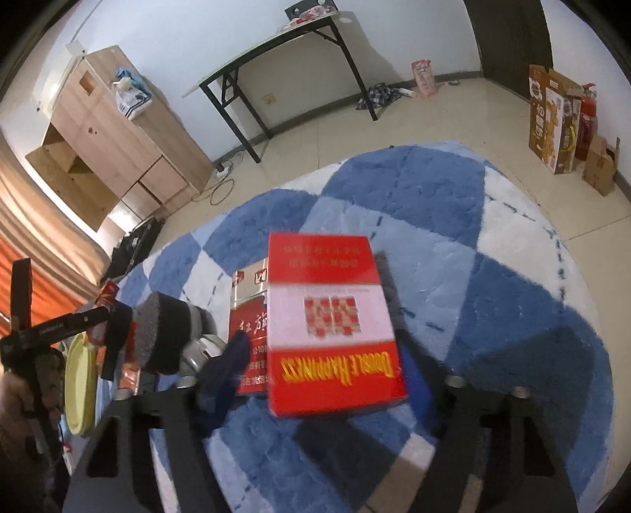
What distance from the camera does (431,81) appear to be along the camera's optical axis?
3.631ft

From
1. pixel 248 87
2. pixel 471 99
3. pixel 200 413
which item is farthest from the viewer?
pixel 248 87

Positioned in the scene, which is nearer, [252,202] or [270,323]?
[270,323]

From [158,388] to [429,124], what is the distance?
1.51 meters

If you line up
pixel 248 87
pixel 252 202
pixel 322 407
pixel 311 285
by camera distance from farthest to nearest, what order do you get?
pixel 248 87 > pixel 252 202 > pixel 311 285 > pixel 322 407

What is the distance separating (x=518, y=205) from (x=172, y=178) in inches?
79.71

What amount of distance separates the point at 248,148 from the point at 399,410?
1.73 meters

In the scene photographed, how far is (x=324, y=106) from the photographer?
5.048 ft

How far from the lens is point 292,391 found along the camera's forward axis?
3.53 inches

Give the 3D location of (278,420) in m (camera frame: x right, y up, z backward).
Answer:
(-0.024, -0.096, -0.139)

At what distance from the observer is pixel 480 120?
918mm

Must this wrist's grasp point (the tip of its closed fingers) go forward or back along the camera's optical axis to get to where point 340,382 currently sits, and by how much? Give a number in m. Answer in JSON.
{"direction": "back", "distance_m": 0.036}

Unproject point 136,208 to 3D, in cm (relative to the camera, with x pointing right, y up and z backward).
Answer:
(-158.9, 58.5, -170.0)

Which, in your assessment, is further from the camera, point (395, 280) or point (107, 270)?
point (107, 270)

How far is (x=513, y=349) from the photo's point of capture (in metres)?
0.09

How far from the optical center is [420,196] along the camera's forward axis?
0.16 m

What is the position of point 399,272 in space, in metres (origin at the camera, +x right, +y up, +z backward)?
(0.051, 0.001, -0.144)

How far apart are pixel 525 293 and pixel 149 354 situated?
0.26m

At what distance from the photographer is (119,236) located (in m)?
1.87

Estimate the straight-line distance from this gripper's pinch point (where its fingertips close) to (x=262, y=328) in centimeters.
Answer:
3.6

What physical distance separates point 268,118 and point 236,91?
1.211ft

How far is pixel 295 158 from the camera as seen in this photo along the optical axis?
138.6cm

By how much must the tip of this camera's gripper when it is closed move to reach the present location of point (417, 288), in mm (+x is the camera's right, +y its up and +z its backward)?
(58, 28, -4)

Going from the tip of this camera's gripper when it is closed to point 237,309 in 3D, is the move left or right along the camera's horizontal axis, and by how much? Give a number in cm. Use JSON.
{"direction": "left", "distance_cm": 5.4}

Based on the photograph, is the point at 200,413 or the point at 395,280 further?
the point at 395,280

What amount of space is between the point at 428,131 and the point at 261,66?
1.24 metres

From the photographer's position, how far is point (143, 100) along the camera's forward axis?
1.11m
